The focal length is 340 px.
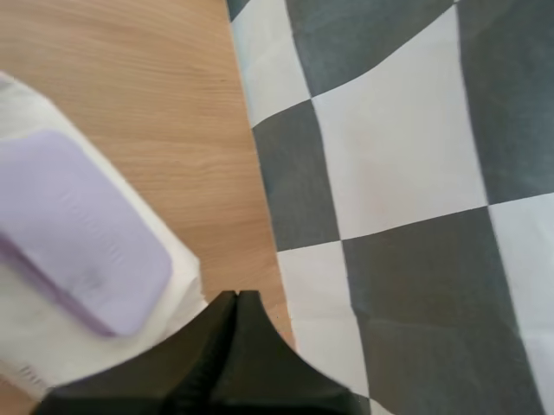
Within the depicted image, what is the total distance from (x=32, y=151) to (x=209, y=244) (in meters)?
0.189

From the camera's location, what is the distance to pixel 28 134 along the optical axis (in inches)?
7.87

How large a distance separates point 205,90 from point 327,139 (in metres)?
0.167

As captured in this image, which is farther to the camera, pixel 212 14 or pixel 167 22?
pixel 212 14

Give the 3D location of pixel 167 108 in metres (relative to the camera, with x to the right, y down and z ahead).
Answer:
(-0.123, -0.113, 0.368)

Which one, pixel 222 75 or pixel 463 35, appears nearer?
pixel 463 35

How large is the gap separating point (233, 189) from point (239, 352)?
341 millimetres

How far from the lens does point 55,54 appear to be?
295 millimetres

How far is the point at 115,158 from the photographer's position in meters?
0.307

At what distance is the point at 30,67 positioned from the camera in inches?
10.88

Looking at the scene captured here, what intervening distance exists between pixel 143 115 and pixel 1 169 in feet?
0.591

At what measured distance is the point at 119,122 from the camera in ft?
1.051

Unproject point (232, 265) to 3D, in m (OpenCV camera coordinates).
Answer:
(-0.051, 0.060, 0.369)

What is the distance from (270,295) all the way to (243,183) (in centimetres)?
14.0

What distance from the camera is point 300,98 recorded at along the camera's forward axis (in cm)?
40.6

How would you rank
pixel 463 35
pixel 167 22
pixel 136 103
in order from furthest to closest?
pixel 167 22
pixel 136 103
pixel 463 35

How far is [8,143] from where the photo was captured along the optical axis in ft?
0.616

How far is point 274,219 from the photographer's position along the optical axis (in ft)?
1.421

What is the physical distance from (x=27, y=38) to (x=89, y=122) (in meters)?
0.081

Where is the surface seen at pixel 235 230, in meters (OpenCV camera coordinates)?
(-0.050, 0.023, 0.388)

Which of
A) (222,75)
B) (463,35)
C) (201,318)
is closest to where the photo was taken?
(201,318)

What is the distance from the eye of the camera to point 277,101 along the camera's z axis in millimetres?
427
